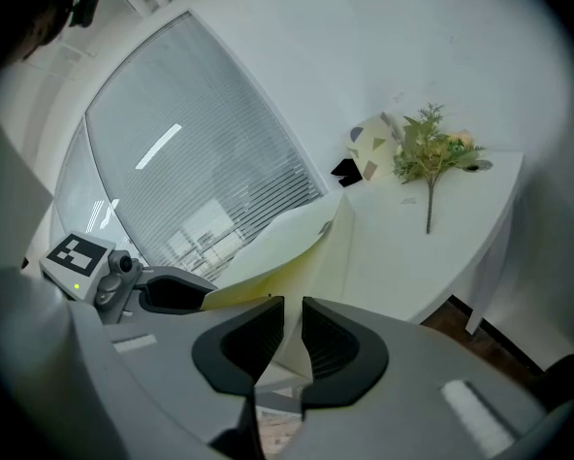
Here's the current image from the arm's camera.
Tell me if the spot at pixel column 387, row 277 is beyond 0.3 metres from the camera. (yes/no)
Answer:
No
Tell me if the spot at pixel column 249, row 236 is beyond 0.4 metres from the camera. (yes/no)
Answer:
Yes
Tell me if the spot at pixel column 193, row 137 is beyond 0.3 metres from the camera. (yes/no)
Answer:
Yes
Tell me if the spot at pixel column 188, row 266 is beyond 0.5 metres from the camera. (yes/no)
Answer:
Yes
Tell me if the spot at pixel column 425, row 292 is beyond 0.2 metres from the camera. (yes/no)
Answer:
No
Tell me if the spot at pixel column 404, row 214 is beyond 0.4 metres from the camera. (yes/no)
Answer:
No
